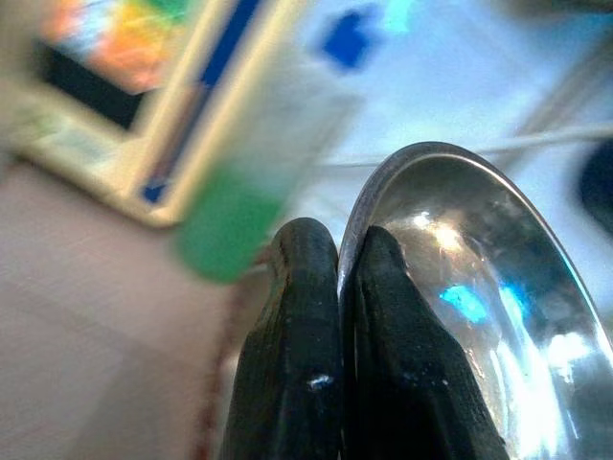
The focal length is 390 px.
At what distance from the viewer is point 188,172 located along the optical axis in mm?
249

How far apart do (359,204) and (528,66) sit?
404 mm

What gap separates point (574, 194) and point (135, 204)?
49.1cm

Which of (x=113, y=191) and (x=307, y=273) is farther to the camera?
(x=113, y=191)

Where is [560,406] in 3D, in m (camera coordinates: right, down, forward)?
(0.120, 0.085, 0.182)

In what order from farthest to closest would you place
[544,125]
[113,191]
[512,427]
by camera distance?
[544,125] → [113,191] → [512,427]

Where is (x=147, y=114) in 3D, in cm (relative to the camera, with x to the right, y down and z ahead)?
(-9.6, -6.9, 23.0)

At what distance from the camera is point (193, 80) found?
0.729ft

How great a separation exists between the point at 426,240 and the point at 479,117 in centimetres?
30.6

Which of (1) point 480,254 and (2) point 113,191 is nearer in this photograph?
(1) point 480,254

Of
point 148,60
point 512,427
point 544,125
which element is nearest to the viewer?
point 512,427

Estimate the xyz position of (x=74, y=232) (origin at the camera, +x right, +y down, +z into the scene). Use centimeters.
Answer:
(-14.7, 0.2, 24.0)

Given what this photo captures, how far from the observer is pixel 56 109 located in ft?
0.745

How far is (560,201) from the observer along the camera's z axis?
0.472m

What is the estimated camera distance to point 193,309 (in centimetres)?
25.0

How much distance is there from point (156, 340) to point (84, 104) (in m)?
0.144

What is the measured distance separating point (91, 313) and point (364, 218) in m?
0.174

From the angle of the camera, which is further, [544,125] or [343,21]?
[544,125]

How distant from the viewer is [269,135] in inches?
9.33

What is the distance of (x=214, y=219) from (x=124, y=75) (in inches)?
4.02

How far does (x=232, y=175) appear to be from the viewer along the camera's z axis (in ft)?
0.827

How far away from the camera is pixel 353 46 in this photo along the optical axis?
0.228 metres

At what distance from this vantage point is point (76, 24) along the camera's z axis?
20.6cm
